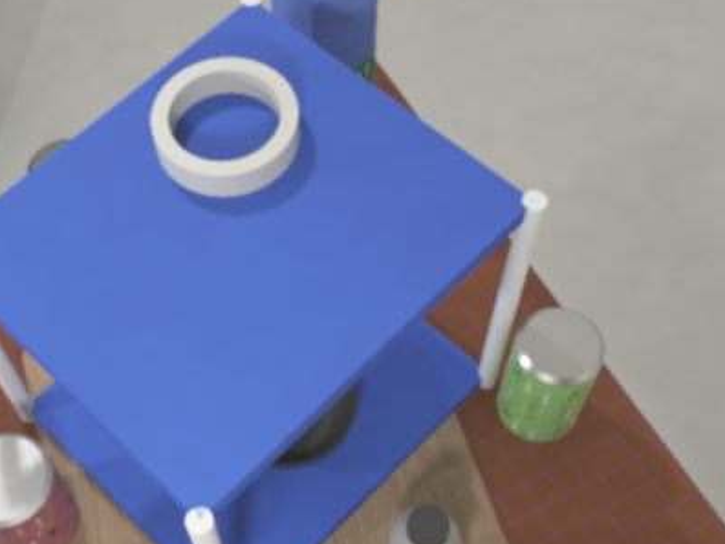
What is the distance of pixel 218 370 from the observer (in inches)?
26.90

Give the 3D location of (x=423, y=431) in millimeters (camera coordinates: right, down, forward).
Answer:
(50, 132, 947)

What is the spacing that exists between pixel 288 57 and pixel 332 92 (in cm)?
4.5

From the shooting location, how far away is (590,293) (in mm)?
2056

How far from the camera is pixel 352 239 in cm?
73.2

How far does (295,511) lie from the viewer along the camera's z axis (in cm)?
90.9

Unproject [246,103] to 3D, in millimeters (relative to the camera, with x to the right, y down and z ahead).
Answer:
(-81, -117, 785)

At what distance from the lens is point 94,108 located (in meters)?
2.248

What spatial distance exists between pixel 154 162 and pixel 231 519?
312mm

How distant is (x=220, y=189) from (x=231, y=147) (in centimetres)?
4.1

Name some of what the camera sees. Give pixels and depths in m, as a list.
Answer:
- can [19,499]: 0.812 m

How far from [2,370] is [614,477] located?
502mm

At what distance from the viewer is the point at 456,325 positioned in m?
1.019

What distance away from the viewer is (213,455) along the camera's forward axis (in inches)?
25.84

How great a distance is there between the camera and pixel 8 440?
83.5cm
